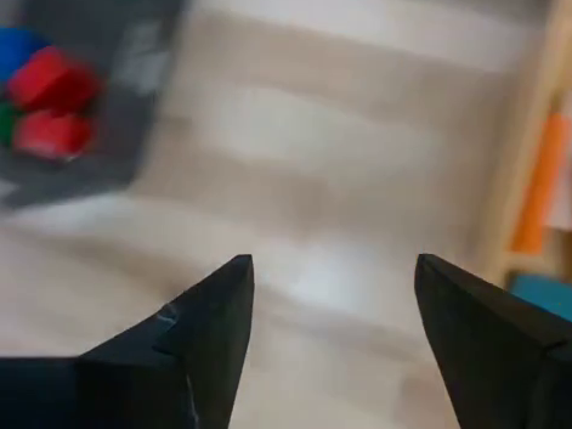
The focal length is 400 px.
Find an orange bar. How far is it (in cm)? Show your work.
Position in the image: (528, 238)
Opposite edges: (525, 252), (560, 116)
Size in pixels = √((560 - 525)² + (252 - 116)²) = 140 px
Actual size ≈ 7.5 cm
Distance = focal length · actual size / size in pixels = 400 · 7.5 / 140 = 21.4 cm
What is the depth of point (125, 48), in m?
0.266
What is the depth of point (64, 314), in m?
0.281
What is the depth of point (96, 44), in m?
0.270
